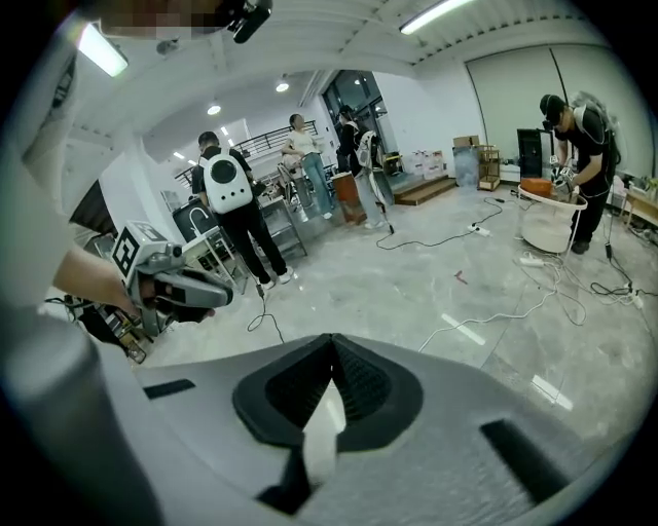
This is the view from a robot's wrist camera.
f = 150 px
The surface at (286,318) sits 113.9 cm from the camera.
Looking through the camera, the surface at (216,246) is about 213.4 cm away.
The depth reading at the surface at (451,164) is 280.7 cm.
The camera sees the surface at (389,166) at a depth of 414.6 cm.
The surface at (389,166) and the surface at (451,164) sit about 182.6 cm from each other.
